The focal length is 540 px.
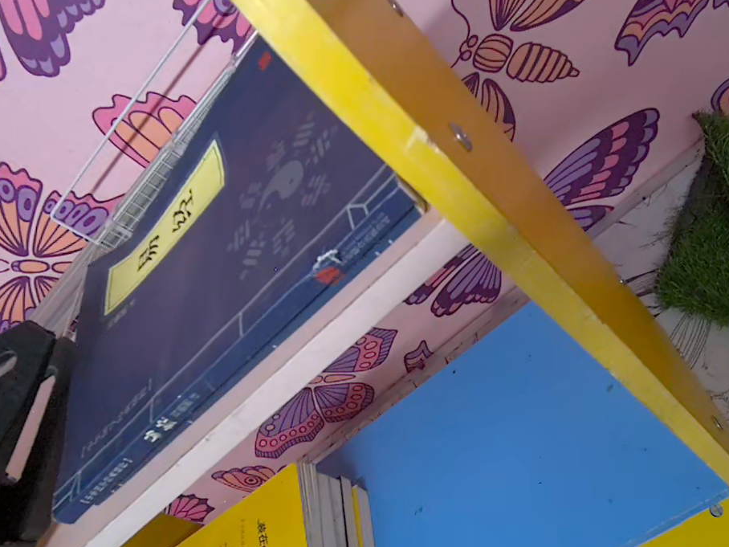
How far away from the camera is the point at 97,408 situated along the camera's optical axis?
22.9 centimetres

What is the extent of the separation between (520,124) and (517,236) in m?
0.45

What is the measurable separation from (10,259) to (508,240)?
0.61 m

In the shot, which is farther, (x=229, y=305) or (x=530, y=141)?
(x=530, y=141)

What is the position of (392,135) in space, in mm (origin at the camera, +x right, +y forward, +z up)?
(8, 134, 31)

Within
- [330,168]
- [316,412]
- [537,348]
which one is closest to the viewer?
[330,168]

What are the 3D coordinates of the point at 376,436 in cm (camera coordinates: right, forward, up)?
(1.4, 52.7, -15.0)

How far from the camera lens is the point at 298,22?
120 millimetres

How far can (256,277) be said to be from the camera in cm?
18.2

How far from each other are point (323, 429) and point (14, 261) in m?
0.44

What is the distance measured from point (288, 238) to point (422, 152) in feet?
0.19

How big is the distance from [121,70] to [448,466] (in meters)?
0.43

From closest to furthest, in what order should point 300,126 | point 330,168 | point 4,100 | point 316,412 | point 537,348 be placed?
1. point 330,168
2. point 300,126
3. point 537,348
4. point 4,100
5. point 316,412

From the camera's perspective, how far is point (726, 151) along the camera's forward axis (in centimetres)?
46.7

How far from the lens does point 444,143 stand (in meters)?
0.15

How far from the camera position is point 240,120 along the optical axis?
0.780ft

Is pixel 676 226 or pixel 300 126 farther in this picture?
pixel 676 226

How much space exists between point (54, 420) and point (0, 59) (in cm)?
36.8

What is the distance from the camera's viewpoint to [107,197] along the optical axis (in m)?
0.57

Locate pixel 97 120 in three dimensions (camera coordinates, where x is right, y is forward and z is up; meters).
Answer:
(-0.240, 0.529, 0.128)

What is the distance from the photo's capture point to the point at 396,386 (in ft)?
2.57

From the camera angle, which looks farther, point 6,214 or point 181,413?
point 6,214

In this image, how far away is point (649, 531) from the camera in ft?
1.02
